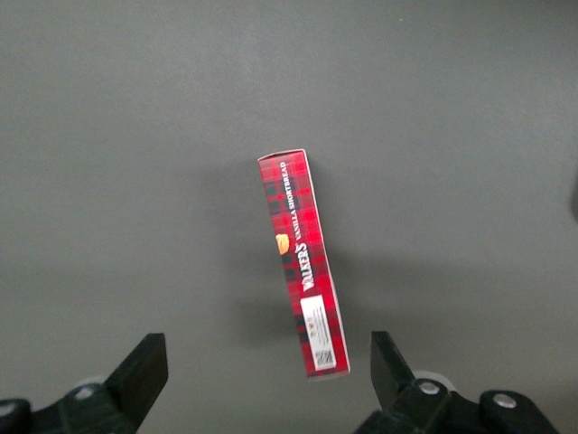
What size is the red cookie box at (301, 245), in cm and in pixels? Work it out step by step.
Real size: about 21.2 cm
Edge pixels: (280, 151), (330, 374)
Size in the image = sqrt((330 - 280)^2 + (374 - 151)^2) = 229 px
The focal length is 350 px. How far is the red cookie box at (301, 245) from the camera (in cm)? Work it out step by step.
Depth = focal length * real size / size in the image = 350 * 21.2 / 229 = 32.4 cm
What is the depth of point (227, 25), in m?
0.370
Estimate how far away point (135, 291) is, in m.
0.423
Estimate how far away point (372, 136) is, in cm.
38.8
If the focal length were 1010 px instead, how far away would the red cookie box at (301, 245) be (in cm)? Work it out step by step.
Depth = focal length * real size / size in the image = 1010 * 21.2 / 229 = 93.5 cm
